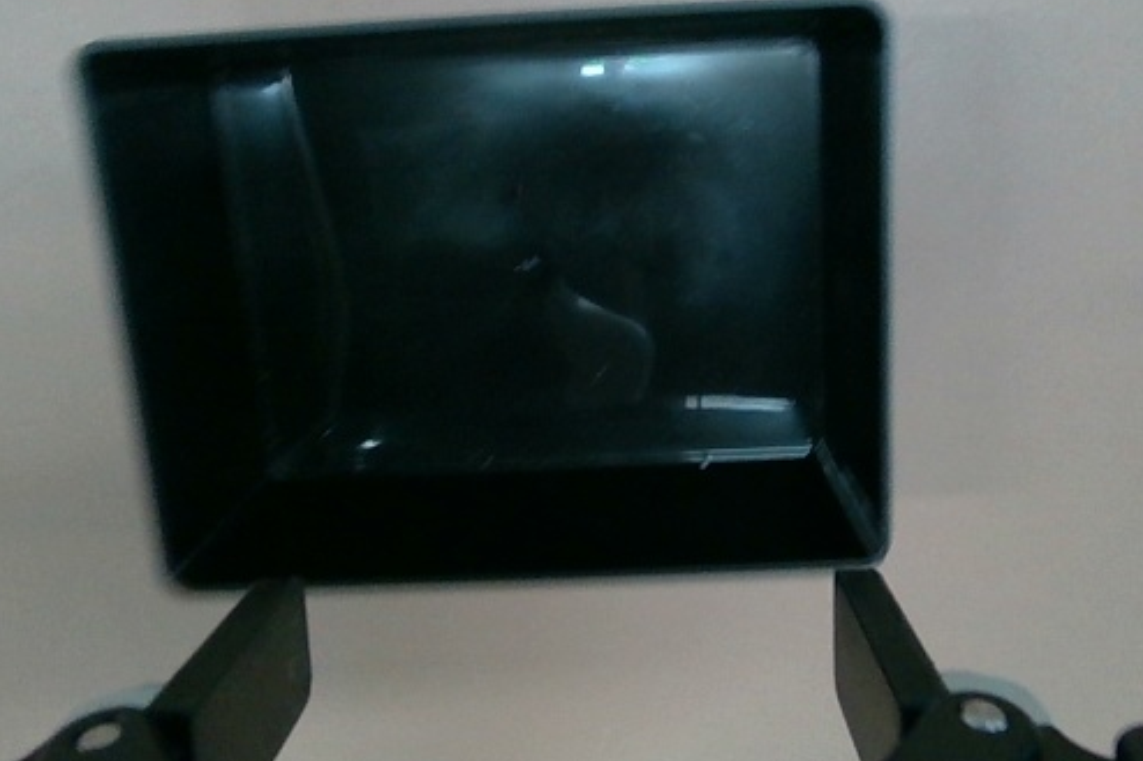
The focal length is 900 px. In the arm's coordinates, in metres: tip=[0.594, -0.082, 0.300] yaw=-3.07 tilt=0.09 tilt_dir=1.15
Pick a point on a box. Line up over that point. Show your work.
Box: pixel (498, 299)
Spot straight below the gripper: (629, 263)
Offset right in the image ≈ -0.069 m
Offset up in the image ≈ -0.019 m
Image right, in the arm's axes = (cos(yaw), sin(yaw)) = (cos(-3.07), sin(-3.07)) = (-0.997, -0.072)
Image up, in the arm's axes = (-sin(yaw), cos(yaw)) = (0.072, -0.997)
Move = offset right × image right + offset up × image up = -0.069 × (-0.997, -0.072) + (-0.019) × (0.072, -0.997) = (0.067, 0.024) m
New position = tip + move = (0.594, -0.082) + (0.067, 0.024) = (0.661, -0.058) m
Length of the move = √(0.067² + 0.024²) = 0.071 m
Lined up before the move (within 0.02 m)? 0.071 ≥ 0.02, so no
